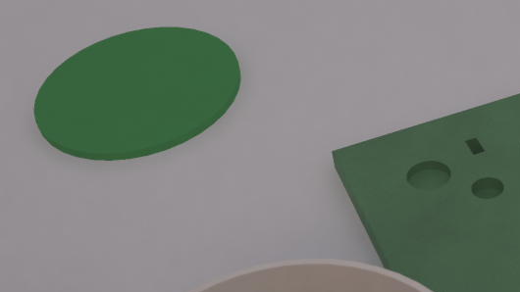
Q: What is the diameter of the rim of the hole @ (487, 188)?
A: 1.2 centimetres
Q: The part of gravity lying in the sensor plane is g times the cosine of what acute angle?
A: 38°
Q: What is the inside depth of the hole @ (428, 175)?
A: 0.4 centimetres
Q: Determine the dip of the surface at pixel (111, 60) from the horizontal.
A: 0°
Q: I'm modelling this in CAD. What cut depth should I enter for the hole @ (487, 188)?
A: 0.6 centimetres
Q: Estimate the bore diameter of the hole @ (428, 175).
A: 1.7 centimetres
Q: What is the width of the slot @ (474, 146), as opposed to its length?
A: 0.5 centimetres
